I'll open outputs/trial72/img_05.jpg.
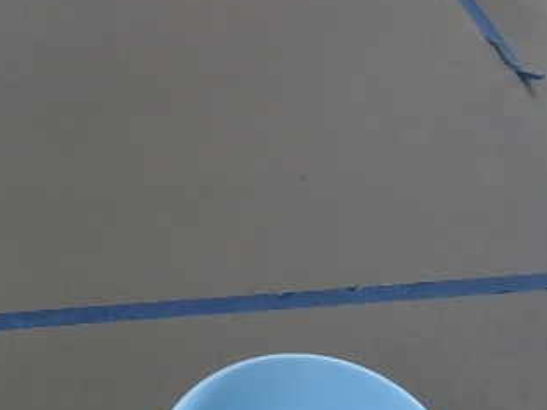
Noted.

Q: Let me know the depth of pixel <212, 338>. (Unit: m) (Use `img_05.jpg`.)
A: 0.332 m.
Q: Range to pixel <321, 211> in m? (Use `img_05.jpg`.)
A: 0.397 m.
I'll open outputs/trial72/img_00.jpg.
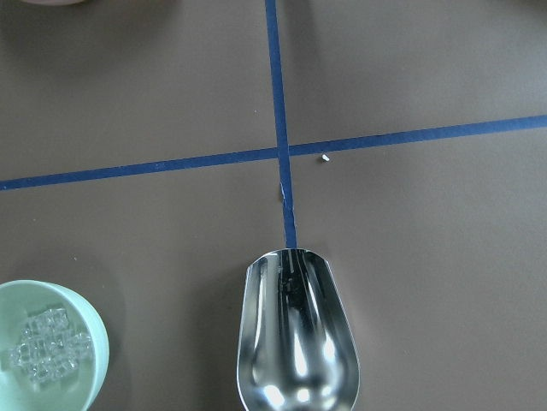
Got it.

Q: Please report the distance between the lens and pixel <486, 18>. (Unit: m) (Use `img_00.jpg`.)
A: 0.351 m.
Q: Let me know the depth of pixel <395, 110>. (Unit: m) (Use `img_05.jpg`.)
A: 0.467 m.
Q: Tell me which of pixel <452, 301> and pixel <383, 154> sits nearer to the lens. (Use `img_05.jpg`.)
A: Pixel <452, 301>.
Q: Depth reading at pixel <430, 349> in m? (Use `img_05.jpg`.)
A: 0.334 m.
